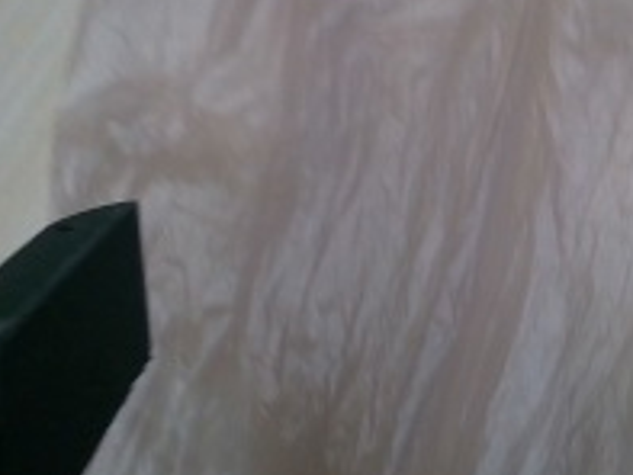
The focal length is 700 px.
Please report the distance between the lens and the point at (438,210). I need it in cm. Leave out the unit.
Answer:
14.6
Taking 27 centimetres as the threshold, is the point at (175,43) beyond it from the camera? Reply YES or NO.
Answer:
NO
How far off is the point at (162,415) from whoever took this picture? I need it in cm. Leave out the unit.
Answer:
14.5
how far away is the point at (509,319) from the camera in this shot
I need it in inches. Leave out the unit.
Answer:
5.4
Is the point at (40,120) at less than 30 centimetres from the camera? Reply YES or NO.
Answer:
YES
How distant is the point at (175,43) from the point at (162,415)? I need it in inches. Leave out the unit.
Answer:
3.4
